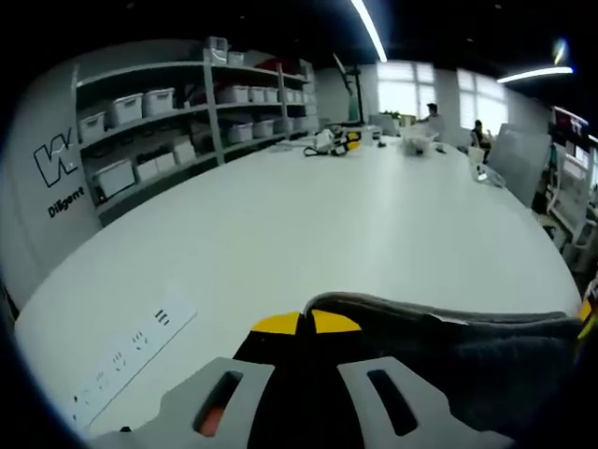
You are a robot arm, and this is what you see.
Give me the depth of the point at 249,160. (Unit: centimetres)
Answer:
Depth: 85.9 cm.
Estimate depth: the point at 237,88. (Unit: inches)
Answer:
About 79.8 in.
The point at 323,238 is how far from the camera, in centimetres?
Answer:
Roughly 26.8 cm from the viewpoint.
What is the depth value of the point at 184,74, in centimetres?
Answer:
Looks like 148.5 cm.
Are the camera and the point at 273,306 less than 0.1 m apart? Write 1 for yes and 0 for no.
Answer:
0
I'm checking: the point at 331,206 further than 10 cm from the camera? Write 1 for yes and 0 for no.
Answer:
1
